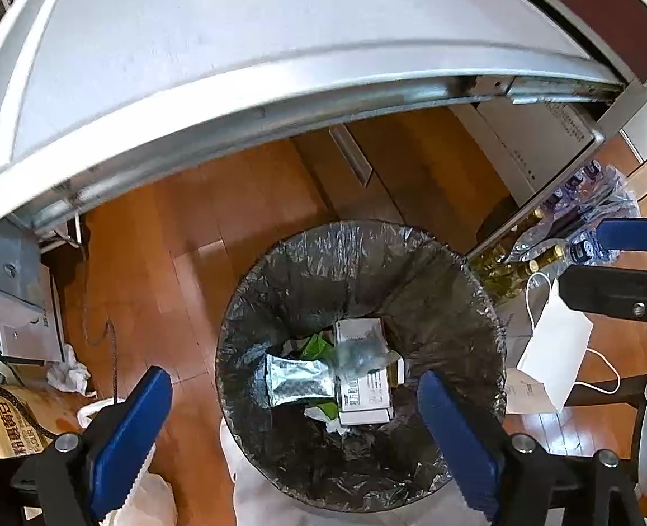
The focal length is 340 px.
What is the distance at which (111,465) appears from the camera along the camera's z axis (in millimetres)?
59

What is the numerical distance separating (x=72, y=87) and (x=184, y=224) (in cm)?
79.0

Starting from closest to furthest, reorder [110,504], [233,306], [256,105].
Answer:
[110,504] < [256,105] < [233,306]

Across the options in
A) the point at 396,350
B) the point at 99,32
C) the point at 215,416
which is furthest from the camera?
the point at 215,416

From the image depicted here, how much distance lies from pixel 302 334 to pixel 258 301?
14.4 cm

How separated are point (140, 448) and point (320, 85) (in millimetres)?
118

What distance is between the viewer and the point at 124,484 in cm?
6.3

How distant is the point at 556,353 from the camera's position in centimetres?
57.6

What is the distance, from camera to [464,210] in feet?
2.988

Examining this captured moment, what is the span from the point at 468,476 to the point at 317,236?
0.271m

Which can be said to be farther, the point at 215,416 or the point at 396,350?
the point at 215,416

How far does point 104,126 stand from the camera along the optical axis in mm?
82

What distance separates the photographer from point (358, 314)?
17.20 inches

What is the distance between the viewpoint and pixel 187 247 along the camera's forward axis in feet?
2.696

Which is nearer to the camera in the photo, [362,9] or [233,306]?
[362,9]

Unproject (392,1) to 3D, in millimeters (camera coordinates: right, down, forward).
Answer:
(39, -134, 136)

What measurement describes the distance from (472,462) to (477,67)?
136 millimetres

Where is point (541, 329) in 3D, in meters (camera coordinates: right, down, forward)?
(0.443, 0.125, 0.585)

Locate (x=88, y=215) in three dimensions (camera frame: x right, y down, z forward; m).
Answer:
(-0.663, -0.148, 0.809)

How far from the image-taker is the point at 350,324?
440 millimetres

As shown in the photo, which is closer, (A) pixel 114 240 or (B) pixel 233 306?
(B) pixel 233 306

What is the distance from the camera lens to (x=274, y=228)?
859 mm

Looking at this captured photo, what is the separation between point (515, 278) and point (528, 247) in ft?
0.311
